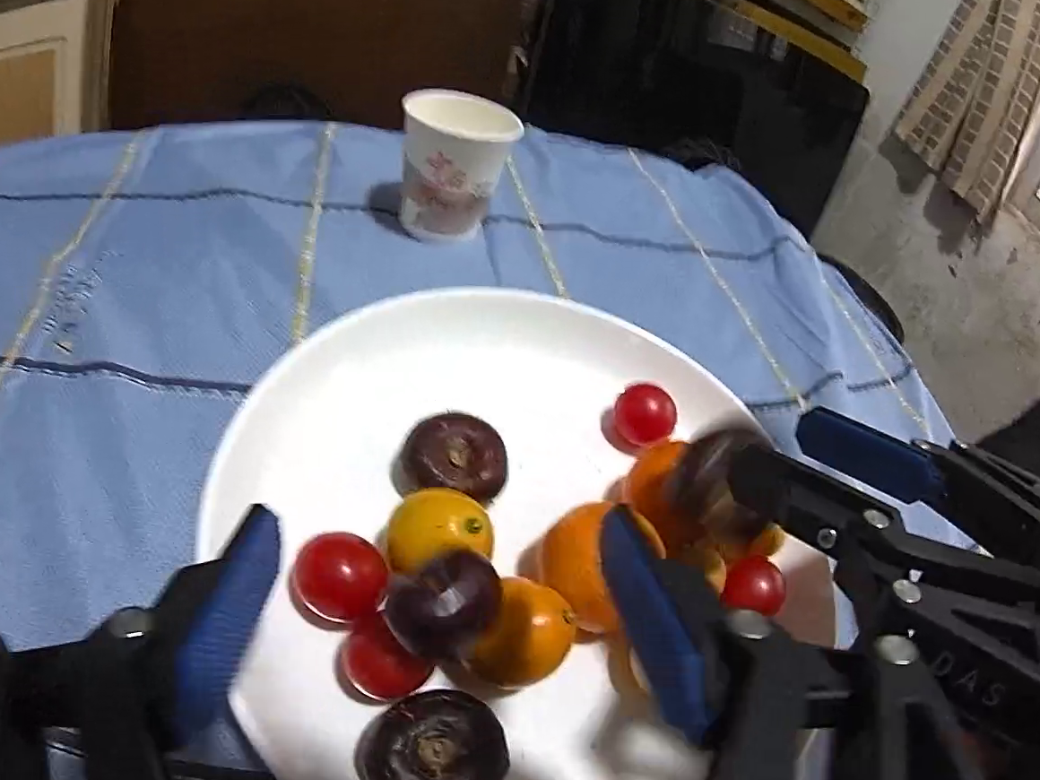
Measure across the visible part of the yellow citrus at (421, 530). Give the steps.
True size ~ 3.5 cm
Opposite edges: (381, 538), (489, 519)
Size in pixels = sqrt((489 - 381)**2 + (538 - 519)**2) = 110 px
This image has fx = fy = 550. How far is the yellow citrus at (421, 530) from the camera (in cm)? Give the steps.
Distance = focal length * true size / size in pixels = 550 * 3.5 / 110 = 17.5 cm
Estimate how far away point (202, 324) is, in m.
0.262
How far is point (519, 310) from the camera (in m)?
0.263
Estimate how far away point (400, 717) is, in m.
0.135
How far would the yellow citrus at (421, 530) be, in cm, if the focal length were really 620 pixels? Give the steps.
Distance = focal length * true size / size in pixels = 620 * 3.5 / 110 = 19.7 cm
